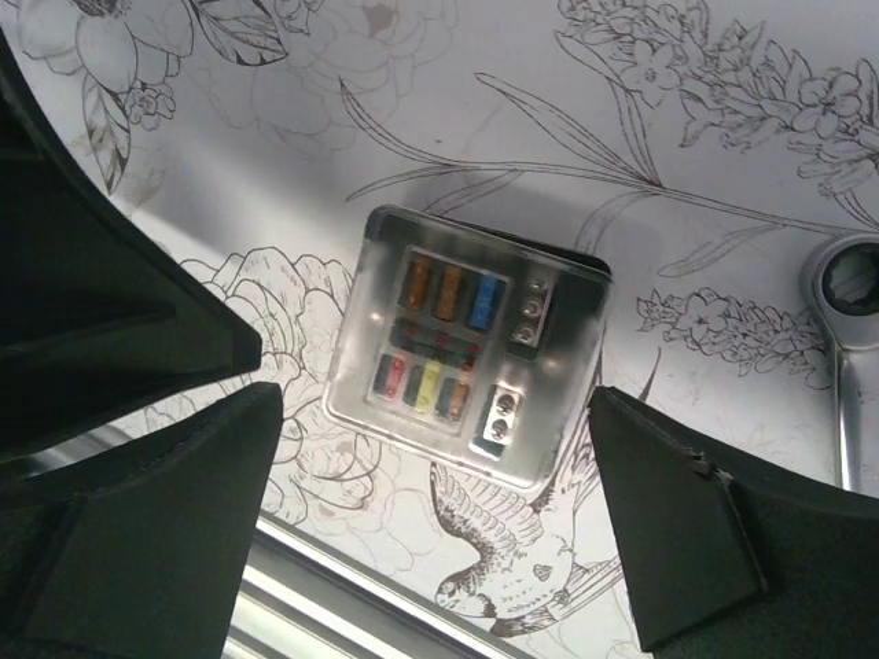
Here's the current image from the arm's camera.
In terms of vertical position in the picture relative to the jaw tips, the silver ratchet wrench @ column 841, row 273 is further up.
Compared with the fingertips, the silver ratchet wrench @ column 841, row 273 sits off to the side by 6 inches right.
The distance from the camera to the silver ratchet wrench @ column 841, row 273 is 8 inches.
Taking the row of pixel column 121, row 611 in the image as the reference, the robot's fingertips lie above it.
